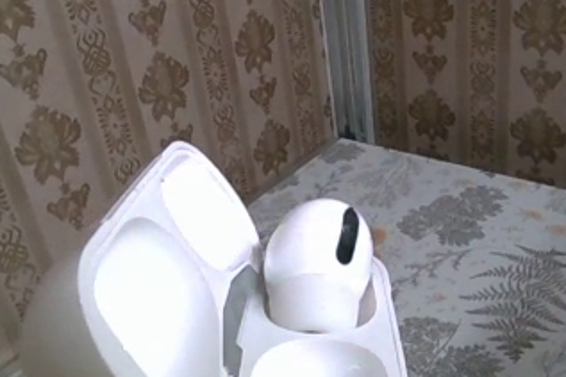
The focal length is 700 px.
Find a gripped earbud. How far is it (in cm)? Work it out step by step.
Position in the image: (320, 251)
Edges: (265, 265), (370, 265)
Span in pixels = 370 - 265 = 105 px
Real span ≈ 1.5 cm
Distance = focal length × real span / span in pixels = 700 × 1.5 / 105 = 10.0 cm
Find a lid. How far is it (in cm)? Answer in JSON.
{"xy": [122, 335], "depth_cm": 5.9}
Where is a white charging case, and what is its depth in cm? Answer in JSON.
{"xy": [154, 352], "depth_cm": 6.3}
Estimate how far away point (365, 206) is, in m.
0.771
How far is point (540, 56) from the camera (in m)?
0.768
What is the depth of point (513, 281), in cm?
63.0
